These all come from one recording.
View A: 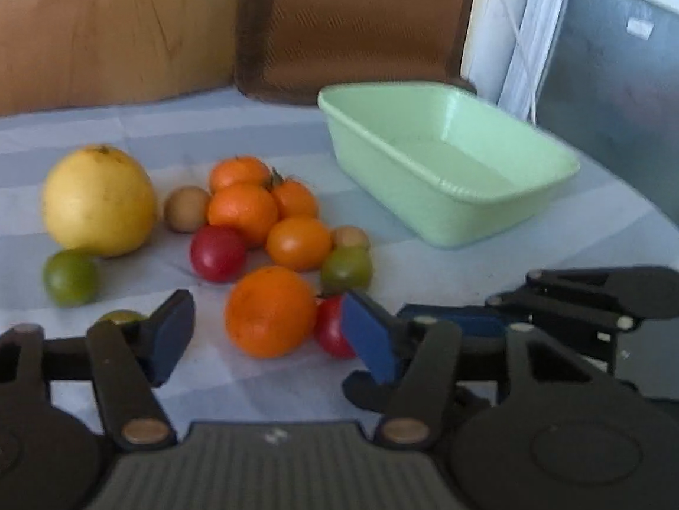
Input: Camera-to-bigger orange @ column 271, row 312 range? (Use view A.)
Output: about 0.174 m
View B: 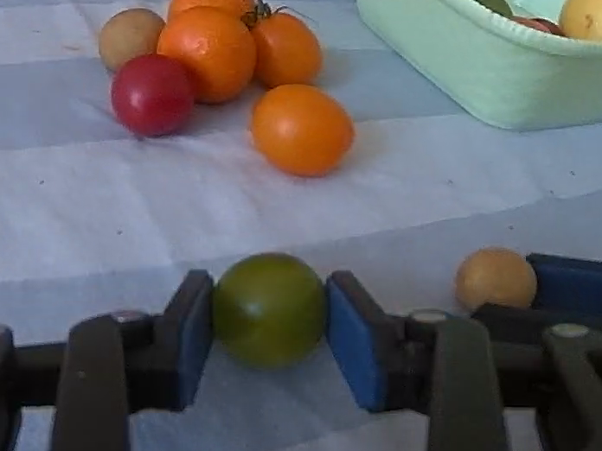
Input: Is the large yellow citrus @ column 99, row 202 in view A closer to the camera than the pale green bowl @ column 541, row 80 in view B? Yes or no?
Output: yes
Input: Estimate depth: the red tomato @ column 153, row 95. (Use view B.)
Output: about 0.211 m
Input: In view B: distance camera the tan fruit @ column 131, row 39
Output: about 0.241 m
